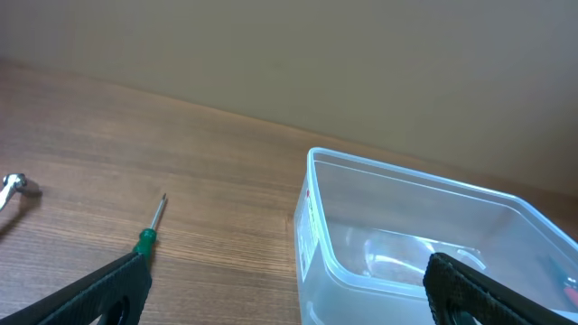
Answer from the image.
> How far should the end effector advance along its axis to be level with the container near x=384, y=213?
Looks like 246 mm.
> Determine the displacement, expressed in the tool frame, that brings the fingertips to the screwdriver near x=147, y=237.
You'd move 133 mm left, 112 mm down and 145 mm forward.
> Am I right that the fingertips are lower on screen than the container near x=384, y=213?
Yes.
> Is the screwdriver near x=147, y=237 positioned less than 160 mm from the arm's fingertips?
No
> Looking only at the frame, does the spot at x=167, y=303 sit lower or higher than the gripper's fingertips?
In the frame, the spot at x=167, y=303 appears lower than the gripper's fingertips.
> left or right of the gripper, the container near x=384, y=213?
The container near x=384, y=213? right.
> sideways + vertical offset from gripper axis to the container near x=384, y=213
The in-plane displacement from the gripper axis to the container near x=384, y=213 amounts to 124 mm right and 156 mm down.
